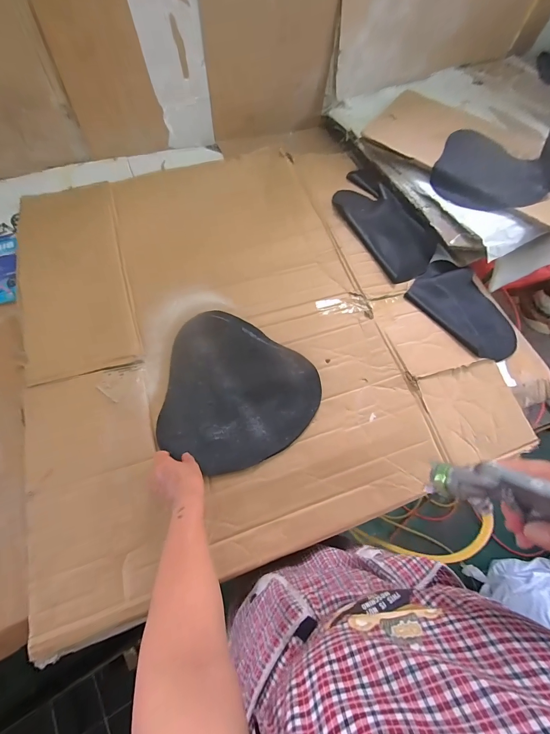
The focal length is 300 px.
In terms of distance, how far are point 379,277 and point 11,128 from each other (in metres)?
1.09

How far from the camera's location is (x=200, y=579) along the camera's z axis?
0.35 meters

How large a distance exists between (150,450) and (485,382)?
29.65 inches

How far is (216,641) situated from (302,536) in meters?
0.28

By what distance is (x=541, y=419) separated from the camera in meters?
1.38

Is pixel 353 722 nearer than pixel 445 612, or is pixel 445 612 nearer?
pixel 353 722

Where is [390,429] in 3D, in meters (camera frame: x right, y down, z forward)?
(0.246, 0.132, 0.642)

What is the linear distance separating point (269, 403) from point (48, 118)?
1010mm

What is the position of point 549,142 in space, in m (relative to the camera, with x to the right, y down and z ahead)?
(0.773, -0.631, 0.852)

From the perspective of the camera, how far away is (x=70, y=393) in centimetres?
61.6

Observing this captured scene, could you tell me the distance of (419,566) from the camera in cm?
42.0

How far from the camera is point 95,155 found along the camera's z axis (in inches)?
36.74

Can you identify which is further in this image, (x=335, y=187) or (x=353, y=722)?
(x=335, y=187)

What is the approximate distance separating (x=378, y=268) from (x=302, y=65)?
772 mm

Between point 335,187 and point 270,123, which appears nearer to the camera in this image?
point 335,187

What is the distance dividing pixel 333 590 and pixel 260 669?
0.409 ft

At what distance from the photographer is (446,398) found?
26.79 inches

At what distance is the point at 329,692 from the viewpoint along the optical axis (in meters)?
0.21

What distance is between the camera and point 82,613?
0.49m

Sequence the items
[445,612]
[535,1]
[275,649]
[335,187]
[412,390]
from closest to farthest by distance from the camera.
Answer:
[445,612] < [275,649] < [412,390] < [335,187] < [535,1]

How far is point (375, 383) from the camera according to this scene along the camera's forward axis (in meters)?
0.68

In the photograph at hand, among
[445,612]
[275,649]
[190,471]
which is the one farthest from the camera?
[190,471]

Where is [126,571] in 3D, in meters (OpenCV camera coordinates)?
(-0.255, 0.351, 0.519)
